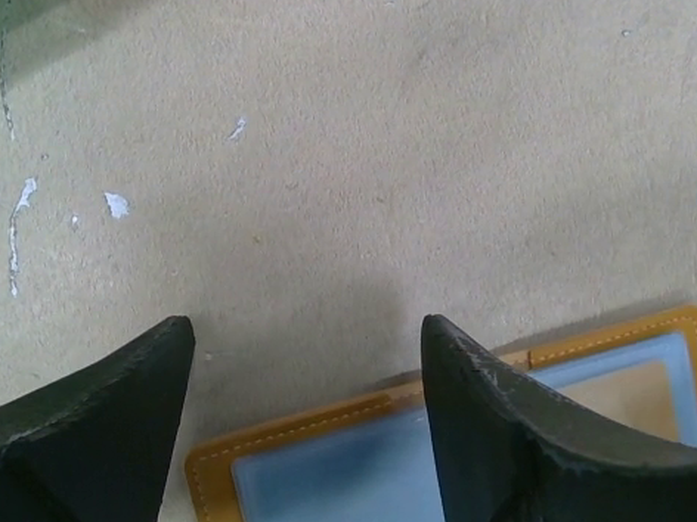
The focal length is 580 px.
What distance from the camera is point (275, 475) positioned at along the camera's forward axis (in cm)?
15.6

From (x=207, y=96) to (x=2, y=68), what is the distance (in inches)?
1.95

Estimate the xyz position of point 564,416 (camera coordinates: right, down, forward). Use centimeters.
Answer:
(3.1, 2.2, 8.4)

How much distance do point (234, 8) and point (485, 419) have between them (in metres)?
0.117

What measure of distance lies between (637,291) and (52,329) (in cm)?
16.9

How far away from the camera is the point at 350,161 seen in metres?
0.156

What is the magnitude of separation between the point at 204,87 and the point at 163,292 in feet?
0.179

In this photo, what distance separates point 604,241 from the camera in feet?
0.574

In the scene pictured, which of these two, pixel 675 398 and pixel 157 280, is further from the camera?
pixel 675 398

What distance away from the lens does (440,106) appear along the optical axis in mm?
159

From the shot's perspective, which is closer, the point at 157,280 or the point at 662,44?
the point at 157,280

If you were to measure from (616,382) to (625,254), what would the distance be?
3.9 centimetres

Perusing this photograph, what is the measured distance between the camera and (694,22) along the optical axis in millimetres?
172

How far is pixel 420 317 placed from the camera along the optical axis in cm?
16.6

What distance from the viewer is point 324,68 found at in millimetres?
151

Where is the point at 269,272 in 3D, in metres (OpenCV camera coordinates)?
(-0.021, 0.003, 0.156)

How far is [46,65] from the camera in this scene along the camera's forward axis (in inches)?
5.41

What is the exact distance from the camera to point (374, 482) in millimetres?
162

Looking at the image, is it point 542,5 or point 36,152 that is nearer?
point 36,152

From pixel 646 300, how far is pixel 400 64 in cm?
10.6

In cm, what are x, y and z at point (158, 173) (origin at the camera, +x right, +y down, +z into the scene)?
(-4.9, -2.3, 14.6)
